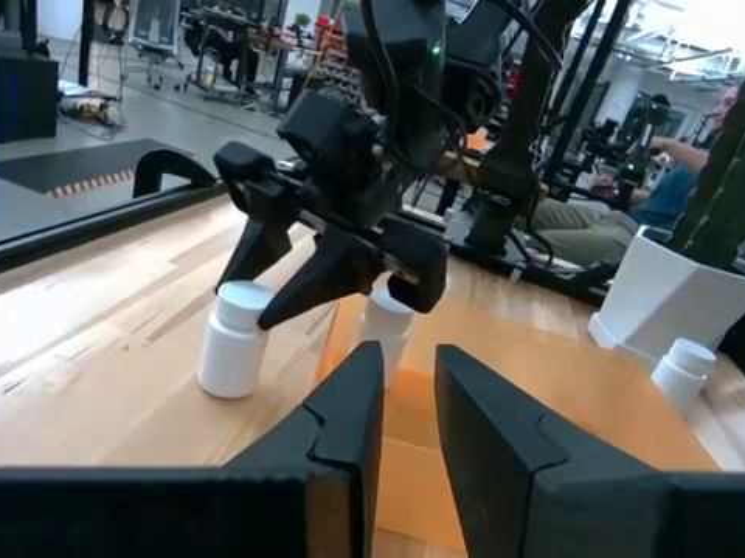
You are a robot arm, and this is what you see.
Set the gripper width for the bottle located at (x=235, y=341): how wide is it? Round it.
My estimate is 0.04 m.

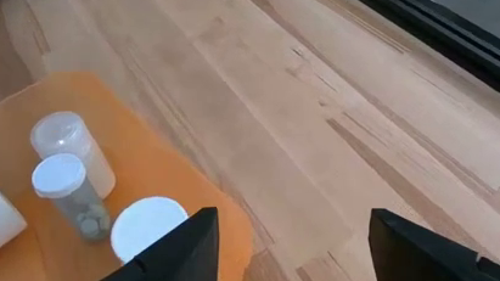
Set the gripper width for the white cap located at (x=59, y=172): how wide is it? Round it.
My estimate is 0.03 m.

